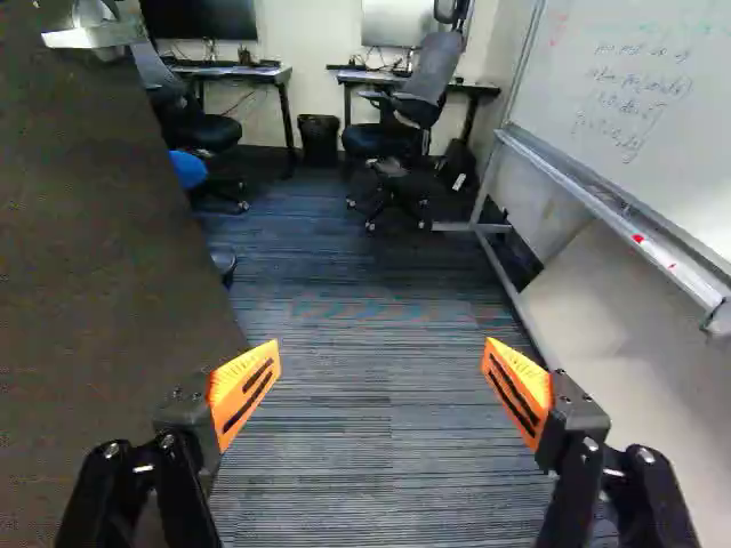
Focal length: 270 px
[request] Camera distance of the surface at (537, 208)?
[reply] 1579 mm.
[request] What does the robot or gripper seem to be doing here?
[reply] It seems to be moving through an office with its gripper open and empty.
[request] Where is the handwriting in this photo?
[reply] On the whiteboard
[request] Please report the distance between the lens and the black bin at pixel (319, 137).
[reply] 2447 mm.
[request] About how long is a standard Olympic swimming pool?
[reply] A standard Olympic swimming pool is 50 metres long.
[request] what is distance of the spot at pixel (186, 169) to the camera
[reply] 1066 mm.
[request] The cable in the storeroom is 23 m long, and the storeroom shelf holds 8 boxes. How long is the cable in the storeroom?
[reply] The cable in the storeroom is 23 m long.
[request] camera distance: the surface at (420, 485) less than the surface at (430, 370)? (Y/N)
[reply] Y.
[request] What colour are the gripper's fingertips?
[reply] Bright orange
